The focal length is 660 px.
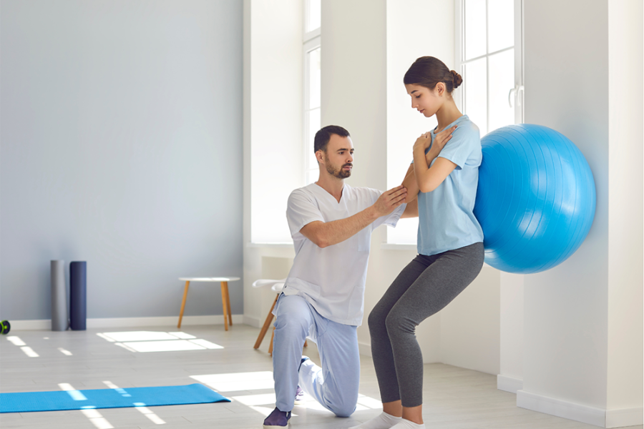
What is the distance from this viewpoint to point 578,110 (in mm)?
2621

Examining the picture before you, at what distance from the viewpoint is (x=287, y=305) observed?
255cm

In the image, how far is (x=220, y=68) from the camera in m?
6.61

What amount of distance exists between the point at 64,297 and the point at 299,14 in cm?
357

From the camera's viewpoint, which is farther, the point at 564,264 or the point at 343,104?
the point at 343,104

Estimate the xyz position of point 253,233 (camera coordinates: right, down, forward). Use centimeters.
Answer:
(-67, 19, 645)

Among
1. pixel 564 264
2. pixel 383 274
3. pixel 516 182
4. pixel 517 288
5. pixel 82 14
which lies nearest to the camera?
pixel 516 182

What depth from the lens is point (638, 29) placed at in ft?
8.35

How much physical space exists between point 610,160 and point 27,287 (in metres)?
5.08

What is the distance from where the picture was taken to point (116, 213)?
6.13 metres

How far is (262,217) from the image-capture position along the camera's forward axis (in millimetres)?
6477

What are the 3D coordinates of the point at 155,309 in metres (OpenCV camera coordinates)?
(-1.58, 0.91, 6.25)

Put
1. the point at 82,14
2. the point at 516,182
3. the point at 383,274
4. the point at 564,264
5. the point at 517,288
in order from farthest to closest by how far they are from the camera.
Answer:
the point at 82,14 > the point at 383,274 > the point at 517,288 > the point at 564,264 > the point at 516,182

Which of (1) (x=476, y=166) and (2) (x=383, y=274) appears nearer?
(1) (x=476, y=166)

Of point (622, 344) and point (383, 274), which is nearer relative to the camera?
point (622, 344)

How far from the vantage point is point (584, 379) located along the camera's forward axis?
8.40ft

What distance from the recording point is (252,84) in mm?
6520

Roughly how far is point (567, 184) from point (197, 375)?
2284mm

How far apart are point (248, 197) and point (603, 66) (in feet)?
14.4

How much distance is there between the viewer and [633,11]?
2.54m

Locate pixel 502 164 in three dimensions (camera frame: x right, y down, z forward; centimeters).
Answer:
(63, -18, 230)

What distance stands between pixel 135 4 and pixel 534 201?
517 centimetres

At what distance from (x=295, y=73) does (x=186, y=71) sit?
1.09 m
